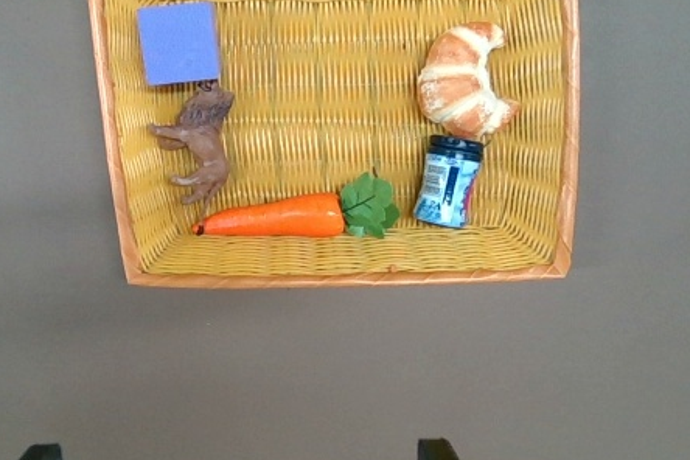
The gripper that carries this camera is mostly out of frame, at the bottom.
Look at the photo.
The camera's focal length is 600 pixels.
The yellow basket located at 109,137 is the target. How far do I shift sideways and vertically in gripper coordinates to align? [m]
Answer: Shift 0.131 m left and 0.098 m up.
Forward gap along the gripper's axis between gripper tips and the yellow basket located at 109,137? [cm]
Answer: I'd say 35.4 cm.
